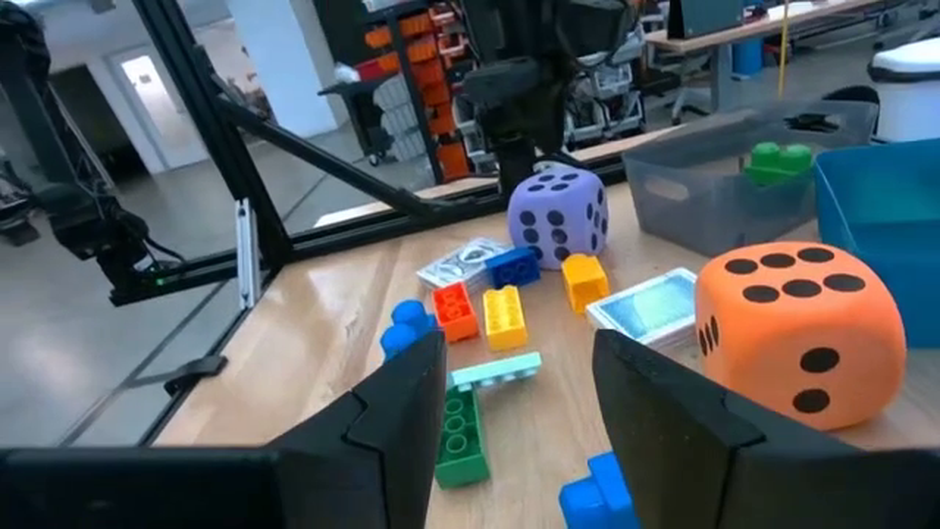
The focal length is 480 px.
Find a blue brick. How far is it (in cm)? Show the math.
Position in the image: (514, 265)
Opposite edges: (490, 276), (536, 261)
Apparent size = sqrt((536 - 490)**2 + (276 - 261)**2) = 48 px
Actual size ~ 4.8 cm
Distance = focal length * actual size / apparent size = 480 * 4.8 / 48 = 48.0 cm
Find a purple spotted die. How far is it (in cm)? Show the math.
Position in the image: (555, 212)
Opposite edges: (510, 234), (606, 198)
Apparent size = sqrt((606 - 510)**2 + (234 - 198)**2) = 103 px
Actual size ~ 10.1 cm
Distance = focal length * actual size / apparent size = 480 * 10.1 / 103 = 47.1 cm
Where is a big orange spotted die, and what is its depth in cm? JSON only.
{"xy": [798, 318], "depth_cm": 22.8}
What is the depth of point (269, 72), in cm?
496.3
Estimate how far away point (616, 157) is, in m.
0.663
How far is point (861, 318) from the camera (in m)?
0.223
